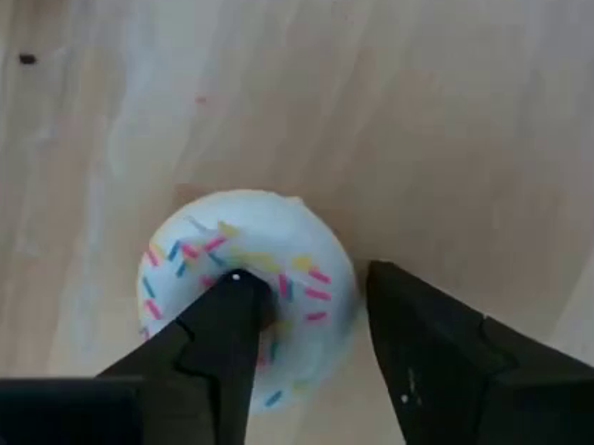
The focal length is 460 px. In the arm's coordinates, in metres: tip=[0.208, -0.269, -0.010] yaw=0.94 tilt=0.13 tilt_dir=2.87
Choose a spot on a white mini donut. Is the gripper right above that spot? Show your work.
White mini donut: pixel (313, 258)
Spot straight below the gripper: (308, 273)
Gap right in the image ≈ 0.000 m
Gap up in the image ≈ 0.007 m
Image right, in the arm's axes = (cos(yaw), sin(yaw)) = (cos(0.94), sin(0.94)) = (0.590, 0.808)
Image up, in the arm's axes = (-sin(yaw), cos(yaw)) = (-0.808, 0.590)
Move = gap right · image right + gap up · image up = 0.000 · (0.590, 0.808) + 0.007 · (-0.808, 0.590) = (-0.006, 0.004) m
Goal = tip + move = (0.208, -0.269) + (-0.006, 0.004) = (0.202, -0.265) m
Distance to move = √((-0.006)² + 0.004²) = 0.007 m
Lined up (within 0.02 m)? 0.007 < 0.02, so yes
